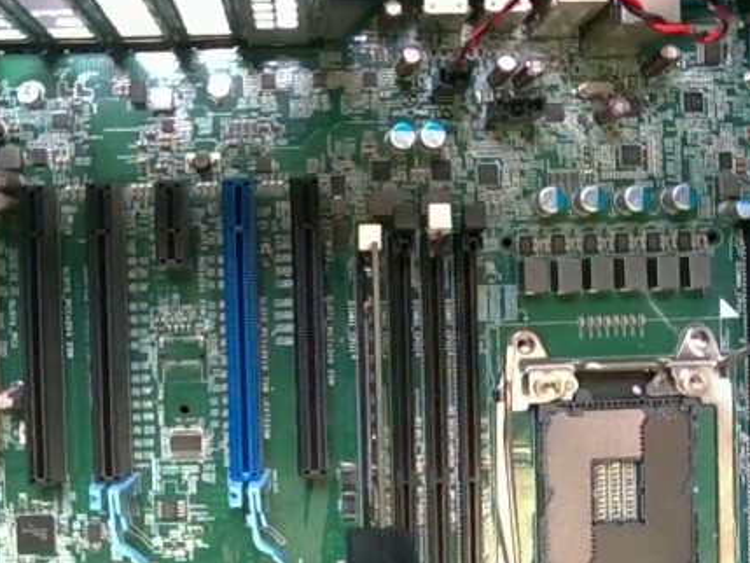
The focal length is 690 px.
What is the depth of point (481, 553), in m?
0.22
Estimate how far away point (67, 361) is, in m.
0.21
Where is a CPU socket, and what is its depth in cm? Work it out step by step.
Position in the image: (619, 492)
Edge pixels: (503, 478), (737, 471)
Span in the image = √((737 - 503)² + (478 - 471)²) = 234 px
Actual span ≈ 7.7 cm
Distance from the camera = focal length · actual span / span in the image = 690 · 7.7 / 234 = 22.7 cm
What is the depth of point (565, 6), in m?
0.19
